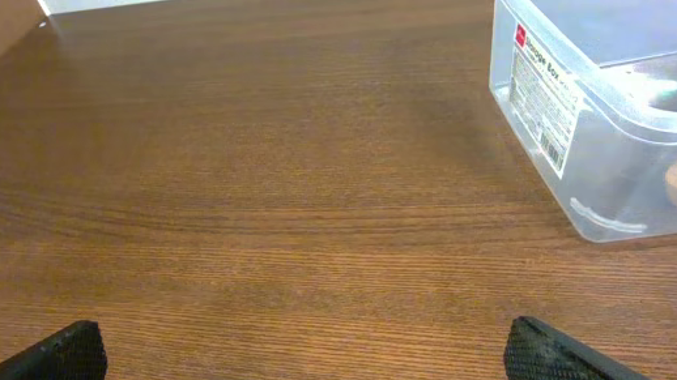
Quick one: the spot at [600, 25] nearer the lens than the spot at [514, 315]?
No.
Less than 0.1 meters between the lens and the spot at [43, 368]?
Yes.
Can you tell how far the spot at [137, 176] is from the camera? Measure in meters. Digits only.
0.339
